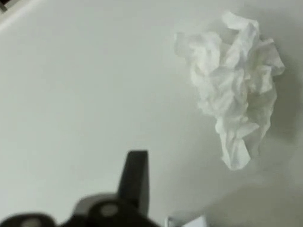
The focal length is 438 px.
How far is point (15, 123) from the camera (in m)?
0.27
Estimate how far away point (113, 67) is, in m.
0.25
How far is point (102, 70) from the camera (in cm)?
25.0
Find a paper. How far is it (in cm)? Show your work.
Pixel: (236, 82)
Endpoints: (198, 106), (283, 69)
Span in the image = sqrt((283 - 198)^2 + (106 - 69)^2) = 93 px
Physical span ≈ 5.3 cm
Distance = focal length * physical span / span in the image = 438 * 5.3 / 93 = 25.0 cm
